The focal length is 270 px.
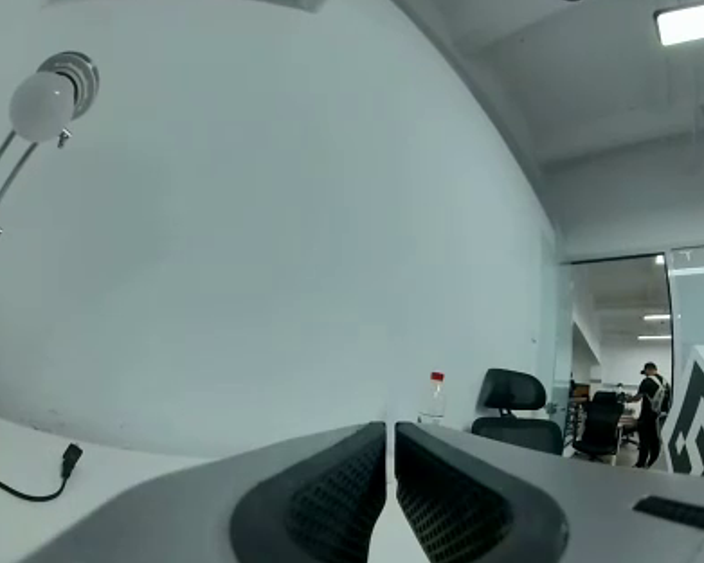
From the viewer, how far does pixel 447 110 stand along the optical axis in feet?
3.424

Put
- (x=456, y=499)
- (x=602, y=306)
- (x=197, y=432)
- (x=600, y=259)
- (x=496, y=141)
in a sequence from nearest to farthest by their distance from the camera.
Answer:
(x=456, y=499)
(x=197, y=432)
(x=496, y=141)
(x=600, y=259)
(x=602, y=306)

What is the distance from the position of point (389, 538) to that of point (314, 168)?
2.460 ft

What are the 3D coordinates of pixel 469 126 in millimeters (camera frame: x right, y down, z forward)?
(556, -775, 1162)

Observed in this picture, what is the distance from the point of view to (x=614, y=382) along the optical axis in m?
4.563

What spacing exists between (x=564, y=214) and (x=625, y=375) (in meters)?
5.506

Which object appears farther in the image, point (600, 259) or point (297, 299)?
point (600, 259)

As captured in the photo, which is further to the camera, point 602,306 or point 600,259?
point 602,306

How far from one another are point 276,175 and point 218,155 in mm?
121

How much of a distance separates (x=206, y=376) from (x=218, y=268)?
18.7cm

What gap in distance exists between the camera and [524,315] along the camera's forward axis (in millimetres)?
1394

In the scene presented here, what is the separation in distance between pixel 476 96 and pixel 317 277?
1.951 m

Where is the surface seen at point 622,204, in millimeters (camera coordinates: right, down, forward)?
(2913, -899, 2075)

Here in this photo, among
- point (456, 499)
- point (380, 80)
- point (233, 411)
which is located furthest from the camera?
point (380, 80)

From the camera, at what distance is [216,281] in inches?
18.20

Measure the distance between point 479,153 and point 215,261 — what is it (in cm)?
128.5

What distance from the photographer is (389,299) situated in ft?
2.350

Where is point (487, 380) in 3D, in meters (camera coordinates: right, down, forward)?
(0.566, 0.423, 1.019)

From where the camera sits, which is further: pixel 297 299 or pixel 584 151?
pixel 584 151

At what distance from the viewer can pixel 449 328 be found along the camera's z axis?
0.881 metres

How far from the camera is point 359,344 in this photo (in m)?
0.639

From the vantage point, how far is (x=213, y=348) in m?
0.445

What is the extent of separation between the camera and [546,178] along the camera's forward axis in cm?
266.4
